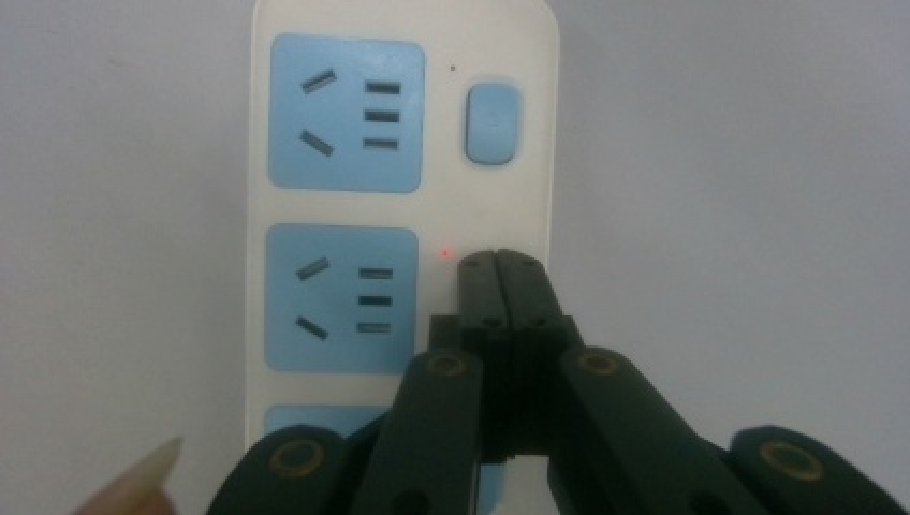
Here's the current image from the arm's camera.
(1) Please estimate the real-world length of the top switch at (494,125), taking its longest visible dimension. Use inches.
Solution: 0.7 inches
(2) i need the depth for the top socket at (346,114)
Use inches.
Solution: 4.1 inches
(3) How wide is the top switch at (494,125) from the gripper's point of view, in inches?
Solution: 0.5 inches
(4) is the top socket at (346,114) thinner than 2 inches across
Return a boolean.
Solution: true
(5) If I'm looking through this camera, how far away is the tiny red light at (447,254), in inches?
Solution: 4.3 inches
